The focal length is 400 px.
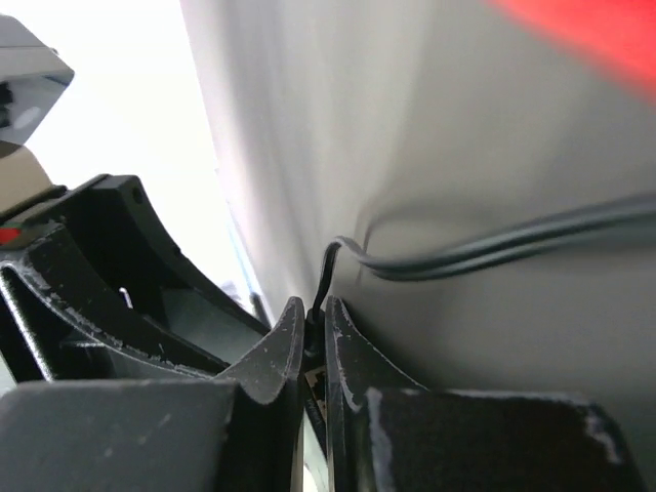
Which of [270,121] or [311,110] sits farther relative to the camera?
[270,121]

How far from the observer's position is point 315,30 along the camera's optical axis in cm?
10.0

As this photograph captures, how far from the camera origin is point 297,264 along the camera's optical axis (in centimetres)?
20.7

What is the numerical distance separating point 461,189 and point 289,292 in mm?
199

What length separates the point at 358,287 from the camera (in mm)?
129

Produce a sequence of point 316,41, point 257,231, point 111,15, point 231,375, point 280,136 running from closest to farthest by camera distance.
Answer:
point 231,375 → point 316,41 → point 280,136 → point 257,231 → point 111,15

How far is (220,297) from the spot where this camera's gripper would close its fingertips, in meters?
0.07

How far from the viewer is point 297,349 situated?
0.307 feet

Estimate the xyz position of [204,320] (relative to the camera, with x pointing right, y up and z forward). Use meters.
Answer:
(-0.059, -0.034, 0.191)

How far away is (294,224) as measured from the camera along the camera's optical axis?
187mm

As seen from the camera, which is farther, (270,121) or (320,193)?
(270,121)

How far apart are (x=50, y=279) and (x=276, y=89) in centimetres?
10.0

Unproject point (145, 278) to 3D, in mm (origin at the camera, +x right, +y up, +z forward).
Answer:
(-84, -13, 183)

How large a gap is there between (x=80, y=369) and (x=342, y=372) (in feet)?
0.38

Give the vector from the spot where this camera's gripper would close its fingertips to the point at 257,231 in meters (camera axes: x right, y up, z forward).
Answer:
(-0.052, 0.035, 0.171)

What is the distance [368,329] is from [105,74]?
46.1cm

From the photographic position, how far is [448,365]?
0.09m

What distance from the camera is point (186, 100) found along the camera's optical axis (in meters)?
0.50

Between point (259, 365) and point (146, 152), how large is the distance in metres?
0.52

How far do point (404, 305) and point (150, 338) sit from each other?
0.326 ft

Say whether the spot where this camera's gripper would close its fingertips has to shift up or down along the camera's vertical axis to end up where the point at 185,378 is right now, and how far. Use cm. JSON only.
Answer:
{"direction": "down", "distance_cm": 2.9}

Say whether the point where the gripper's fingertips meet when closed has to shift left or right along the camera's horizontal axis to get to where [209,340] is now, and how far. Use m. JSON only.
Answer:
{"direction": "left", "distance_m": 0.054}

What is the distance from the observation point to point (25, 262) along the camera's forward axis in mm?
116

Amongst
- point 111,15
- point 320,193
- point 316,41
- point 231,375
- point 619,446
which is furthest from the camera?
point 111,15

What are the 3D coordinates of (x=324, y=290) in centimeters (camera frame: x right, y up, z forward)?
(-0.1, -1.5, 14.9)

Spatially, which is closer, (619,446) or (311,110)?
(619,446)

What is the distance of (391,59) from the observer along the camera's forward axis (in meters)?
0.07
